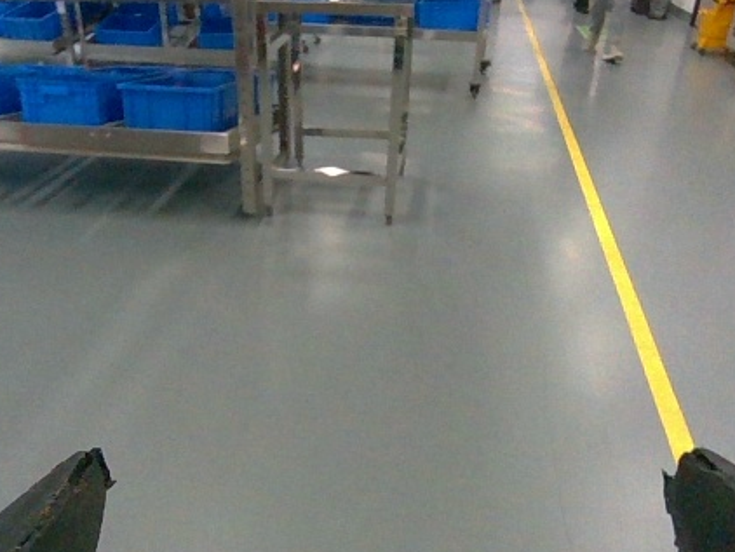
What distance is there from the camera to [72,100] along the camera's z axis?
243.4 centimetres

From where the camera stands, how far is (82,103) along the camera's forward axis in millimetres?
2437

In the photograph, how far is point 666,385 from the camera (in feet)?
5.917

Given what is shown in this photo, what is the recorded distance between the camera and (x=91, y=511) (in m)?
0.090

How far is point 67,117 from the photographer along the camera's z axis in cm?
246.3

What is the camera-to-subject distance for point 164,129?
7.868 feet

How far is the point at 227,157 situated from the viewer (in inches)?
95.44

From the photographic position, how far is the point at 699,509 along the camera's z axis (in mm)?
94
